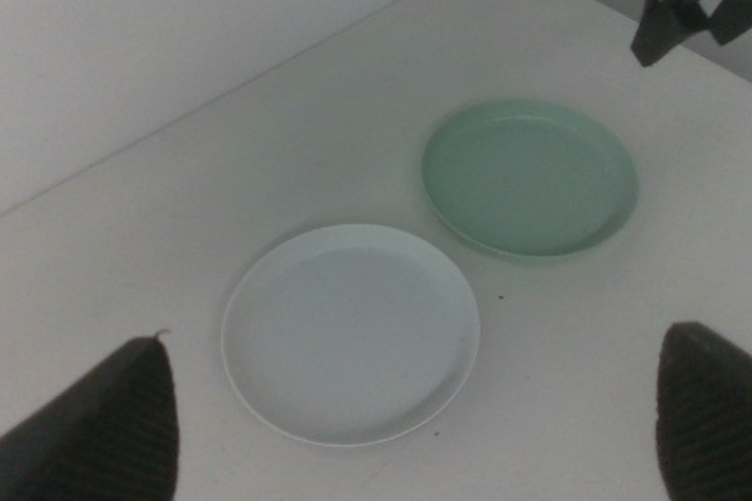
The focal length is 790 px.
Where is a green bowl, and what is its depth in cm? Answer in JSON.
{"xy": [532, 179], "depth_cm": 71.0}
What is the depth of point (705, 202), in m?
0.693
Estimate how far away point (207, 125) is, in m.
0.780
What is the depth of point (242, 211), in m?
0.710
